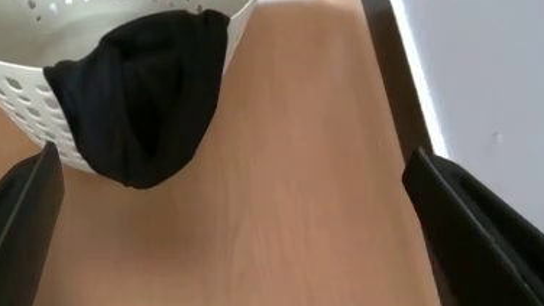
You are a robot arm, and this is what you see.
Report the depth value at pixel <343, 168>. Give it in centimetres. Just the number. 81.8
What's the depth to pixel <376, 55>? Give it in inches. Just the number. 36.7
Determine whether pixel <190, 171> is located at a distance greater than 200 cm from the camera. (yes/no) no
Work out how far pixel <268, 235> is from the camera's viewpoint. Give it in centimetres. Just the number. 73.9
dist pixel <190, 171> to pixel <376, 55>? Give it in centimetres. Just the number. 42.3
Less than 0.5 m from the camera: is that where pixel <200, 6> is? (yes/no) no
